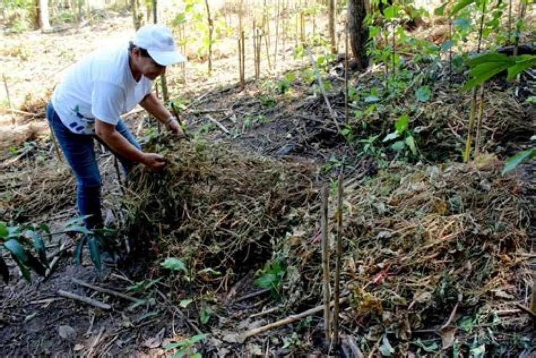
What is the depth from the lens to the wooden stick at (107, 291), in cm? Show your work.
Opposite edges: (71, 279), (143, 302)
Actual size across the line of sight ~ 39.5 cm
Size in the image = sqrt((143 - 71)**2 + (302 - 279)**2) = 76 px
Focal length ~ 460 px
Depth = focal length * actual size / size in the image = 460 * 39.5 / 76 = 239.1 cm
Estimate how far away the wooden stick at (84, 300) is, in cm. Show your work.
Opposite edges: (57, 290), (111, 308)
Actual size across the line of sight ~ 29.7 cm
Size in the image = sqrt((111 - 57)**2 + (308 - 290)**2) = 57 px
Depth = focal length * actual size / size in the image = 460 * 29.7 / 57 = 239.7 cm
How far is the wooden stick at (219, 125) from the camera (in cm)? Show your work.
Opposite edges: (206, 114), (230, 133)
Actual size across the line of sight ~ 29.1 cm
Size in the image = sqrt((230 - 206)**2 + (133 - 114)**2) = 31 px
Depth = focal length * actual size / size in the image = 460 * 29.1 / 31 = 431.8 cm
